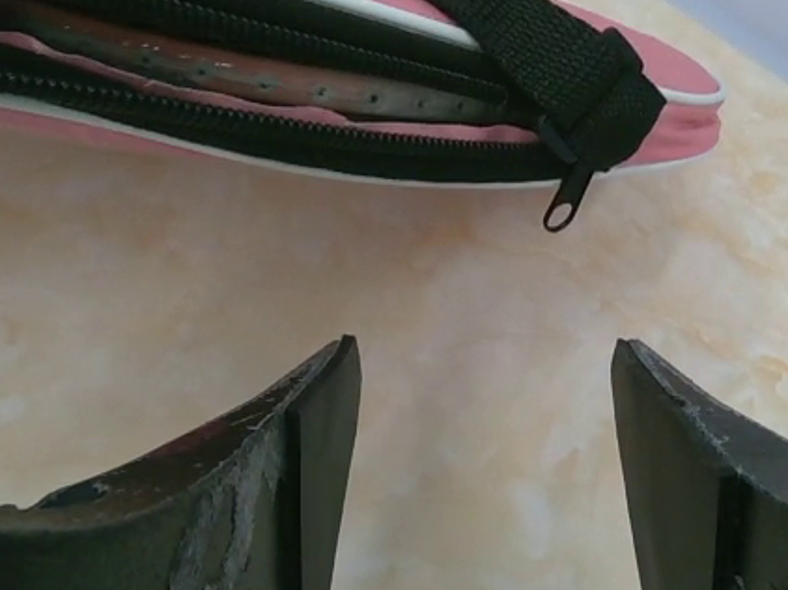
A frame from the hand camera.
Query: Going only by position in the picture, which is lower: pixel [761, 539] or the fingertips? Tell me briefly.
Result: In the picture, pixel [761, 539] appears lower than the fingertips.
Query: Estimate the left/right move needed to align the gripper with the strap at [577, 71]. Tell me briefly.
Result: That's 2.1 cm right.
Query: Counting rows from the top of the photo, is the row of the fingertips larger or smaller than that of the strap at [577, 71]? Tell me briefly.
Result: The row number is larger for the fingertips.
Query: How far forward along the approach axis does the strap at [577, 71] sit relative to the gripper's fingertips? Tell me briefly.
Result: Something like 6.4 cm.
